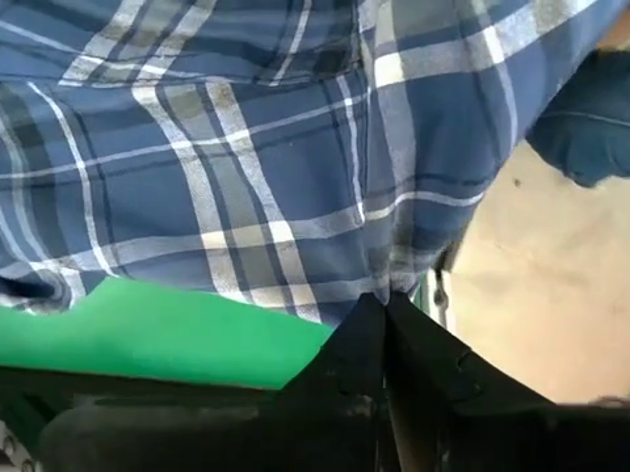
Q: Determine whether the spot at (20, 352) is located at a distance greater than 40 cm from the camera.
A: no
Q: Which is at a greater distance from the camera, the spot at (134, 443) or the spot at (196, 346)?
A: the spot at (196, 346)
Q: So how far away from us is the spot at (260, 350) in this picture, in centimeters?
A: roughly 28.2 cm
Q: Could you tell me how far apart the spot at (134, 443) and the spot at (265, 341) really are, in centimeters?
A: roughly 25.0 cm
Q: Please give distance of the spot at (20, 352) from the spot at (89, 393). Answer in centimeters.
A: roughly 4.7 cm
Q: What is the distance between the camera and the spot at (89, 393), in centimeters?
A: roughly 25.2 cm
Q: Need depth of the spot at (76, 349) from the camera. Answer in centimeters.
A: roughly 25.8 cm
